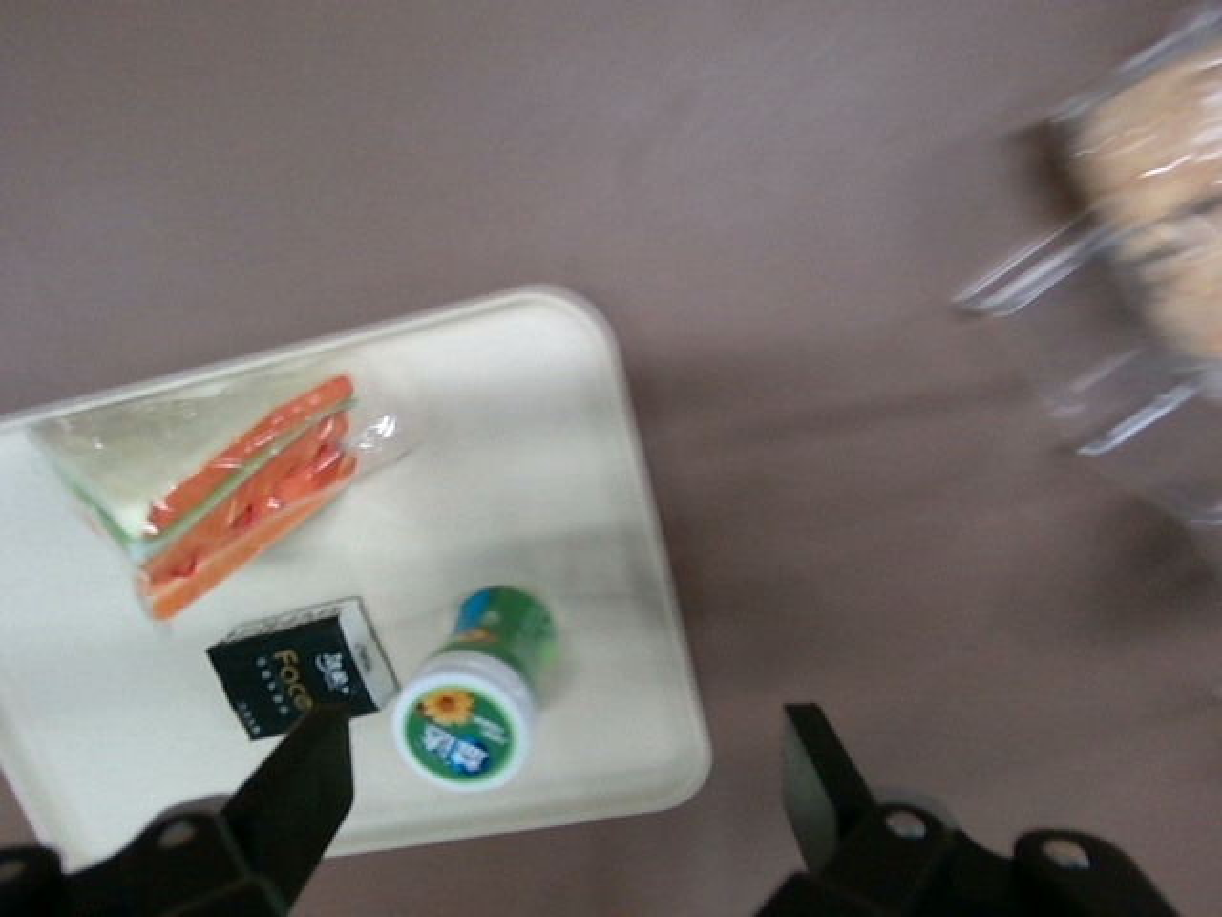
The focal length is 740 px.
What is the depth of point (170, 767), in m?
0.404
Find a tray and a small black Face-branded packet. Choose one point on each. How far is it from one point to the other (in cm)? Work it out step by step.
Tray: at (524, 486), depth ≈ 34.4 cm
Small black Face-branded packet: at (291, 663), depth ≈ 34.7 cm
Offset in the image plane ≈ 14.0 cm
Depth offset = 34.7 - 34.4 = 0.3 cm
Distance = √(offset in the image plane² + depth offset²) = √(14.0² + 0.3²) = 14.0 cm
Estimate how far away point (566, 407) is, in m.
0.332
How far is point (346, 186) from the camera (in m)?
0.315
